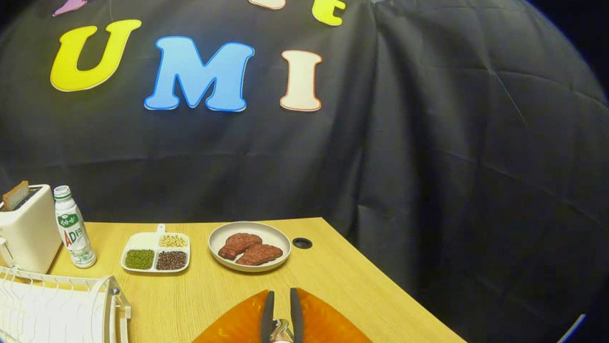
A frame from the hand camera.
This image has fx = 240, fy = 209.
Input: If I'm looking through this camera, how far away is the table at pixel (395, 305)?
Output: 14.0 in
Input: How far off is the spot at pixel (156, 110) from whoever took this picture?
Output: 23.9 in
Input: quick check: the spot at pixel (384, 33) or the spot at pixel (132, 59) closer to cam?
Output: the spot at pixel (132, 59)
Input: Could you estimate how far the spot at pixel (235, 79) is from the camera?
Output: 28.8 in
Input: Which is at less depth: the spot at pixel (151, 260) or the spot at pixel (329, 133)?
Output: the spot at pixel (151, 260)
Input: Depth of the spot at pixel (296, 60) from the viewer?
Output: 32.9 in
Input: Can you measure the table at pixel (395, 305) to the spot at pixel (296, 60)?
Output: 37.3 in
